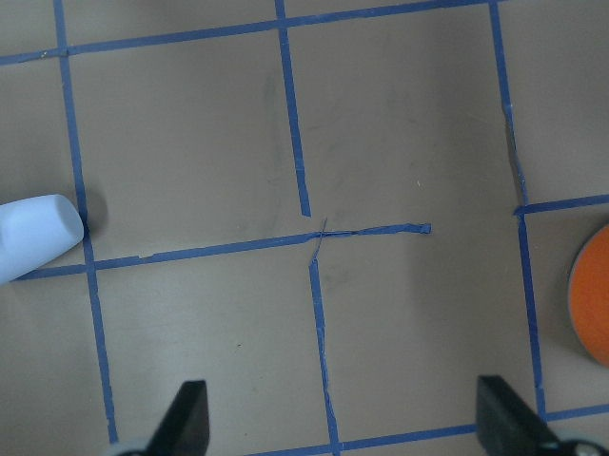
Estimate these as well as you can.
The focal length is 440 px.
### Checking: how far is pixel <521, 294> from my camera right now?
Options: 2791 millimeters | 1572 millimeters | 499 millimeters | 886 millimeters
499 millimeters

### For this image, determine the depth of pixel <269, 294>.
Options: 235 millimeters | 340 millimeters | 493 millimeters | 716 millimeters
493 millimeters

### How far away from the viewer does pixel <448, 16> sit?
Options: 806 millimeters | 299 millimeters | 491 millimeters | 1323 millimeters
491 millimeters

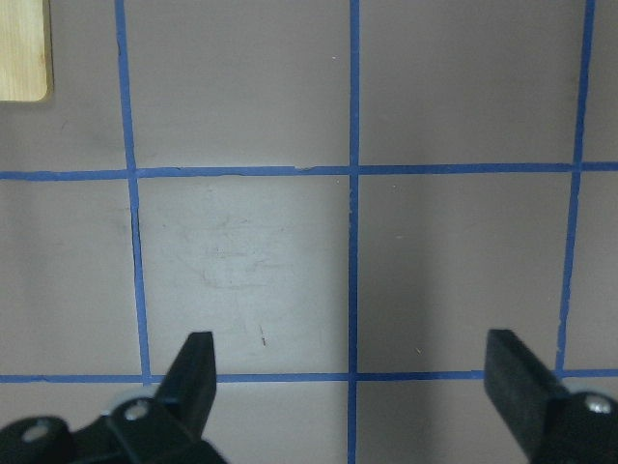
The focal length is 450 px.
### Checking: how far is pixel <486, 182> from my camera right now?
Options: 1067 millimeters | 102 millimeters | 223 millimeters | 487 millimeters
487 millimeters

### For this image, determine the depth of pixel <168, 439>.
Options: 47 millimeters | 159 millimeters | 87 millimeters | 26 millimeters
87 millimeters

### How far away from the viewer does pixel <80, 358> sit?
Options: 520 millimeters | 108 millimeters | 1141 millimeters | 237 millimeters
520 millimeters

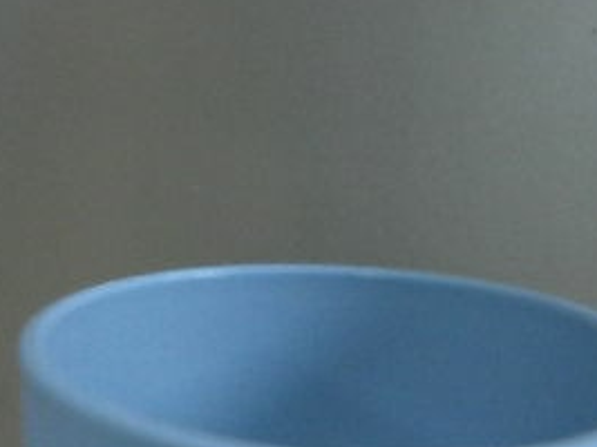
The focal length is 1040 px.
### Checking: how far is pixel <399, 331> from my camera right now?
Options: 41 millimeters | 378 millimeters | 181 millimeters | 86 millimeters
181 millimeters

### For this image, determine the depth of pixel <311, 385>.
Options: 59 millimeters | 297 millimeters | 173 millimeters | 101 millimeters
173 millimeters

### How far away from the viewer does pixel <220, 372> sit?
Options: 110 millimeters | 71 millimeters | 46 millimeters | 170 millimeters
170 millimeters

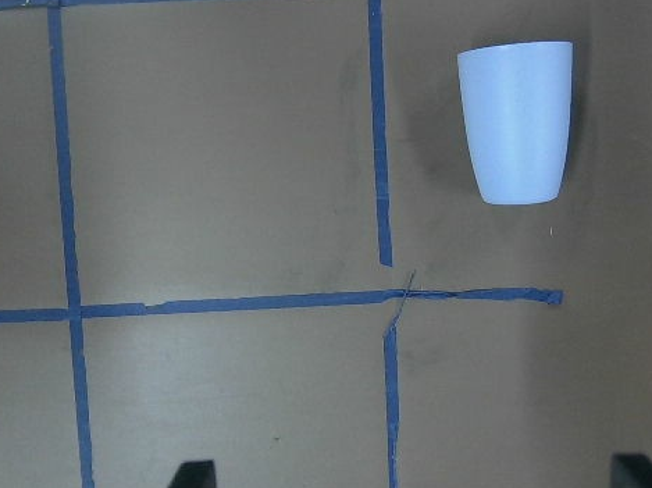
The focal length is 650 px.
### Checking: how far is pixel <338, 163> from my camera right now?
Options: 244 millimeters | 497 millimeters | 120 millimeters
497 millimeters

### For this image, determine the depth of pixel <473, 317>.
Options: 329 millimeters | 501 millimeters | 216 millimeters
501 millimeters

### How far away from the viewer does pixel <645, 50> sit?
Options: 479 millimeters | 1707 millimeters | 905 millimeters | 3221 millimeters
479 millimeters

